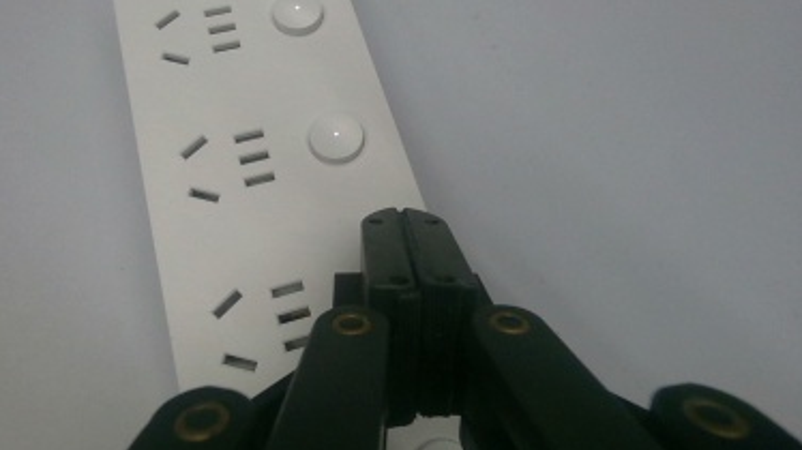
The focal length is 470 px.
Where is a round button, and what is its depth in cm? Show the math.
Pixel: (337, 136)
Opposite edges: (307, 139), (363, 139)
Size in pixels = 363 − 307 = 56 px
Physical size ≈ 1.4 cm
Distance from the camera = focal length × physical size ÷ size in pixels = 470 × 1.4 ÷ 56 = 11.8 cm
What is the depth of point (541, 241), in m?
0.15
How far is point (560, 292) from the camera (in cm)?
14.6
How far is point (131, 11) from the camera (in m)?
0.13
